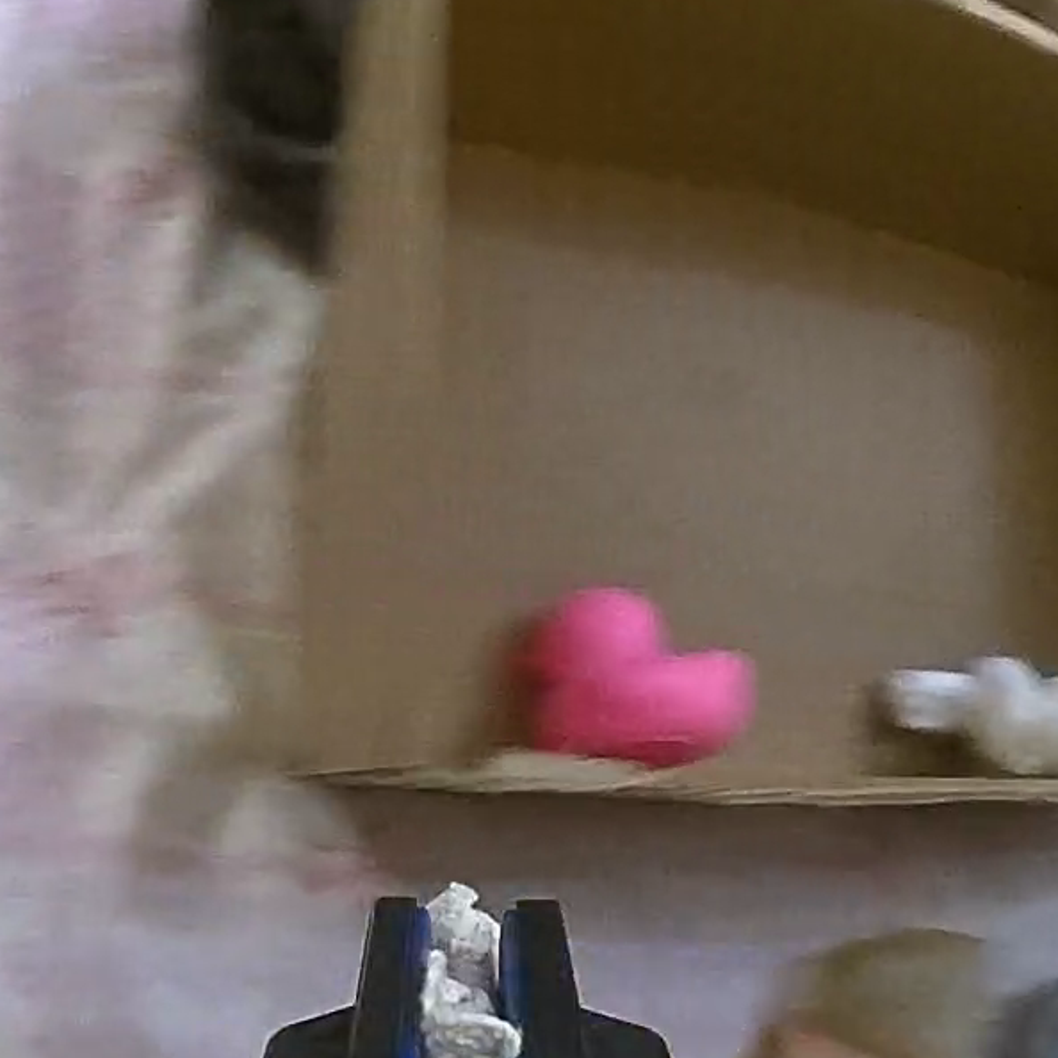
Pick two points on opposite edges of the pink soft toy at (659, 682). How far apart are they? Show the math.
Actual span ≈ 5.5 cm
Edge pixels: (522, 662), (755, 697)
Apparent span = √((755 - 522)² + (697 - 662)²) = 236 px
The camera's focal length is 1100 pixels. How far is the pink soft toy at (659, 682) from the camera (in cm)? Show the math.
Depth = focal length · actual span / apparent span = 1100 · 5.5 / 236 = 25.6 cm
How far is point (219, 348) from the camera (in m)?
0.28
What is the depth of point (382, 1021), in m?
0.10
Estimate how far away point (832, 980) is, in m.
0.24
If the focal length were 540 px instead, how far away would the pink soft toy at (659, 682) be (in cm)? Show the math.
Depth = focal length · actual span / apparent span = 540 · 5.5 / 236 = 12.6 cm
